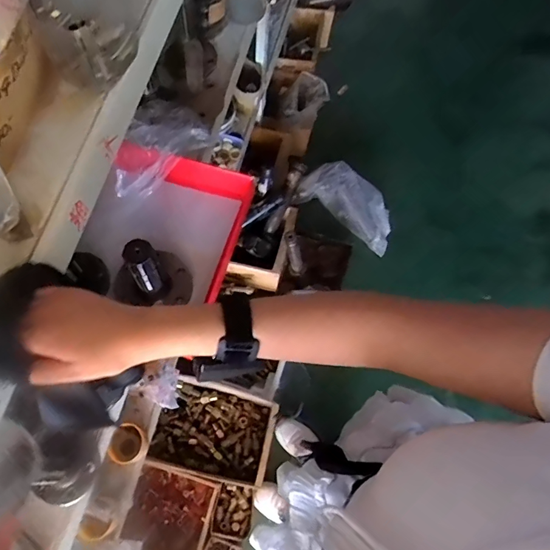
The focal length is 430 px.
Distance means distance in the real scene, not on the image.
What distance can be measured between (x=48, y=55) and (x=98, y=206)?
37.5 centimetres

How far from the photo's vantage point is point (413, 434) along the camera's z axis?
46.2cm

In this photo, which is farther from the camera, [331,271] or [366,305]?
[331,271]

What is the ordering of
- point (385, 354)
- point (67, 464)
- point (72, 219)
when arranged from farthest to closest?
1. point (67, 464)
2. point (72, 219)
3. point (385, 354)

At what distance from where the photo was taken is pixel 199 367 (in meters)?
0.401

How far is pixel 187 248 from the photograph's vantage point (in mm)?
817

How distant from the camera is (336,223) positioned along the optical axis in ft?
5.447

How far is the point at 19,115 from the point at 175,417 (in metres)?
1.017

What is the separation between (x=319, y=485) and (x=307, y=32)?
5.626ft

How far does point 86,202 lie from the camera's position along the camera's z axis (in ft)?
1.439

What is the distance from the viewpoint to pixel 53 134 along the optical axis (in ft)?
1.383

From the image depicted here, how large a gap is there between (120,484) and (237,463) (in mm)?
387

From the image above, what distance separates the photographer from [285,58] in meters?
1.649

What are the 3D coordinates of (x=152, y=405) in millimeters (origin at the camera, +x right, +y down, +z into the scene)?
(-293, 312, 989)

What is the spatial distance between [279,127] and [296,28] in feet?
1.547

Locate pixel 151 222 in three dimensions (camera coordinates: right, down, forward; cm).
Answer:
(-22.8, -9.5, 78.9)

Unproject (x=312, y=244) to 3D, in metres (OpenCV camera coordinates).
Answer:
(0.125, -0.099, 1.523)

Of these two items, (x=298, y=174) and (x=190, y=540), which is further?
(x=298, y=174)

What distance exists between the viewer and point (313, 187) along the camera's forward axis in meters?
1.654

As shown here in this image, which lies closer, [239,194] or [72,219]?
[72,219]

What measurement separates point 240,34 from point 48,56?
638mm

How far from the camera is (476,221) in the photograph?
4.683ft

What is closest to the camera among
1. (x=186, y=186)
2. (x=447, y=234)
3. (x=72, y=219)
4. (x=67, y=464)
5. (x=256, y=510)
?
(x=72, y=219)
